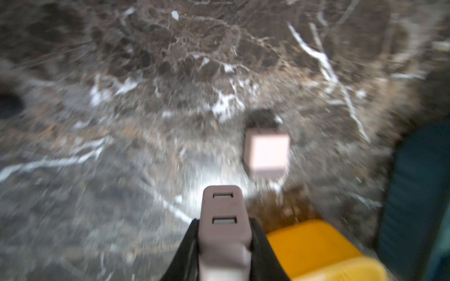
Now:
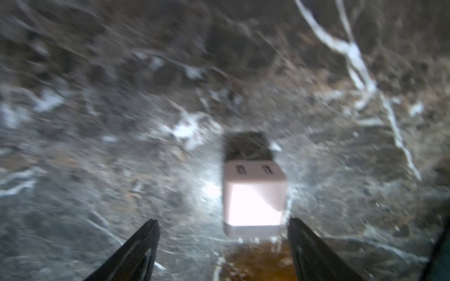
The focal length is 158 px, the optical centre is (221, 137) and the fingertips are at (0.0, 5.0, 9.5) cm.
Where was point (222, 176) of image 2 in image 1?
[242, 141]
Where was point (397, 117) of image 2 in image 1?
[350, 98]
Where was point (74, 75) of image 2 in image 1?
[149, 68]
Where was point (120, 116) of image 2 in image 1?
[176, 96]
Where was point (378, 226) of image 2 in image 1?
[347, 178]
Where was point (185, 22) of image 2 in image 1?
[225, 37]
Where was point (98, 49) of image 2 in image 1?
[169, 52]
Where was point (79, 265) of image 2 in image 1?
[125, 224]
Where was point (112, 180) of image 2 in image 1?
[163, 146]
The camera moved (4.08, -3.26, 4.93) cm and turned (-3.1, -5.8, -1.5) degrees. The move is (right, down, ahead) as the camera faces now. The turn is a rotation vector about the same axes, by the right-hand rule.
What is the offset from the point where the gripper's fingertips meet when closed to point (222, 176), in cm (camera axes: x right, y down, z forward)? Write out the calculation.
In image 1: (242, 141)
Lens distortion: small
Corrected for the turn = (242, 141) rotated by (3.1, 5.8, 1.5) degrees = (259, 133)
Parallax in y = 133 - 176 = -43 px
Pixels from centre = 133 - 137 = -4 px
Depth = (focal length * move down - pixels from centre * move ahead) / parallax = (158 * (-3.26) - (-4) * 4.93) / (-43) = (-515.08 - (-19.72)) / (-43) = -495.36 / (-43) = 11.5 cm
Right of the camera: about 0.0 cm
Down from the camera: about 2.7 cm
Offset = (right, down, depth) - fingertips = (0.0, 2.7, 11.5) - (0.0, 5.0, 9.5) = (0.0, -2.3, 2.0) cm
Between the fingers? no
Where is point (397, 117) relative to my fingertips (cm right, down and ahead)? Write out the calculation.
In image 1: (350, 98)
Lens distortion: small, but non-square pixels can throw off triangulation
Depth: about 11.0 cm
Right of the camera = (x - centre x) * depth / focal length = (397 - 221) * 11.0 / 158 = 12.3 cm
Down from the camera = (y - centre y) * depth / focal length = (117 - 137) * 11.0 / 158 = -1.4 cm
Offset = (right, down, depth) - fingertips = (12.3, -1.4, 11.0) - (0.0, 5.0, 9.5) = (12.3, -6.4, 1.5) cm
Between the fingers? no
